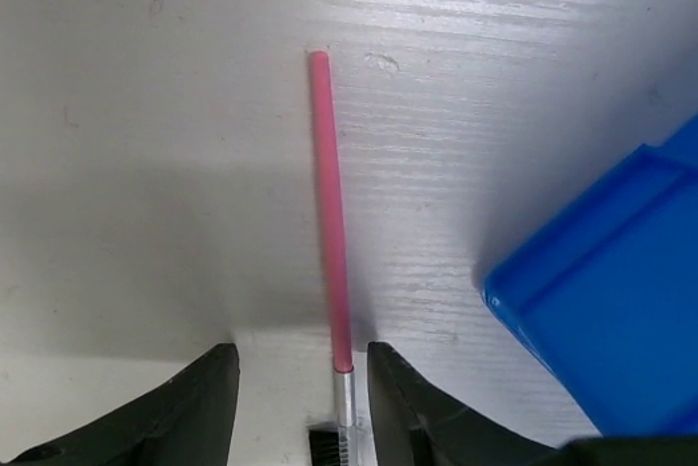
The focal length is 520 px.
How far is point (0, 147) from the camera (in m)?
0.116
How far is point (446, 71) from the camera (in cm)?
11.6
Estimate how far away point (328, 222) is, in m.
0.131
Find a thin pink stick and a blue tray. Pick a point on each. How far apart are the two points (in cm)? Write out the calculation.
Thin pink stick: at (319, 60), depth ~ 11.2 cm
Blue tray: at (622, 294), depth ~ 10.8 cm
Gap across the image ~ 8.1 cm
Depth gap = 11.2 - 10.8 = 0.4 cm
Distance = sqrt(gap across the image**2 + depth gap**2) = sqrt(8.1**2 + 0.4**2) = 8.1 cm
